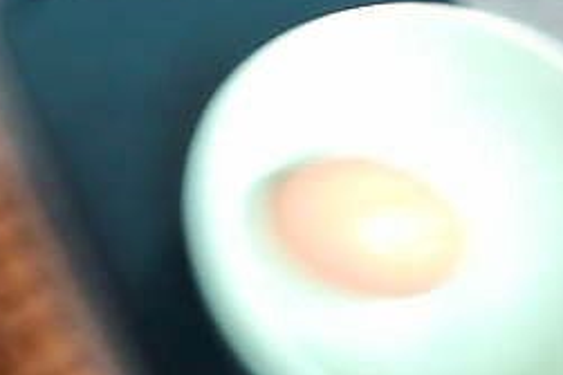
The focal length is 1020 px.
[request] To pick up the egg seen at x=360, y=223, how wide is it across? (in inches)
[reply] 1.7 in
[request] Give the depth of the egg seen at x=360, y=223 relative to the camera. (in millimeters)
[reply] 323 mm
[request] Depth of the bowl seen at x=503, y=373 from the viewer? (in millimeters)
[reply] 302 mm
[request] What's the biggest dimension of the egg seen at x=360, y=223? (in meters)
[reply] 0.067 m
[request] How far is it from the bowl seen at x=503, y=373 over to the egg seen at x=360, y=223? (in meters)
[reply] 0.063 m
